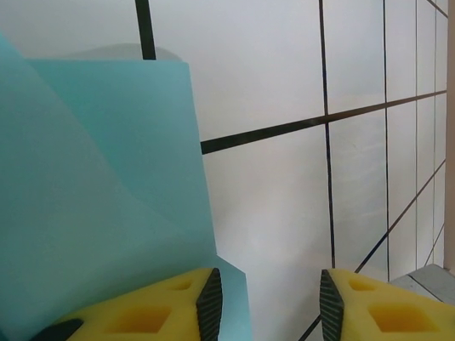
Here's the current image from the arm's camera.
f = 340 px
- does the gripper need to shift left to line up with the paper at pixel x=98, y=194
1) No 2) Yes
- 2
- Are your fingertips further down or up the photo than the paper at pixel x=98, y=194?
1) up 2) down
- 2
